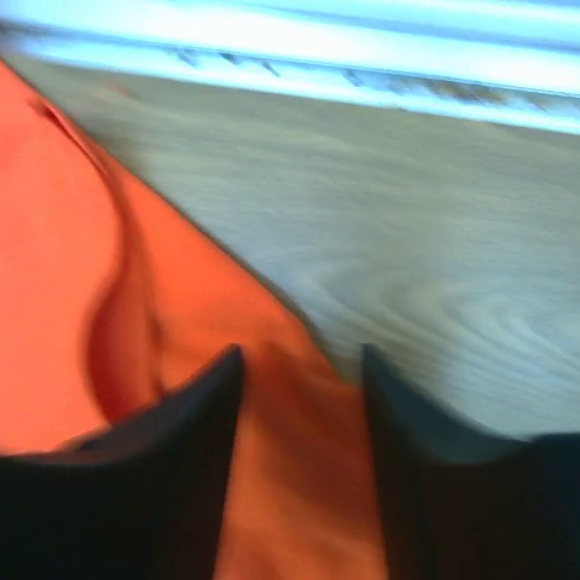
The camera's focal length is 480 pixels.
How far left/right must the TCP travel to sit in line with the fabric at <80, 299>?
A. 8.4 cm to the right B. 8.4 cm to the left
B.

Depth to the fabric at <80, 299>, please.
A. 36.5 cm B. 17.9 cm
B.

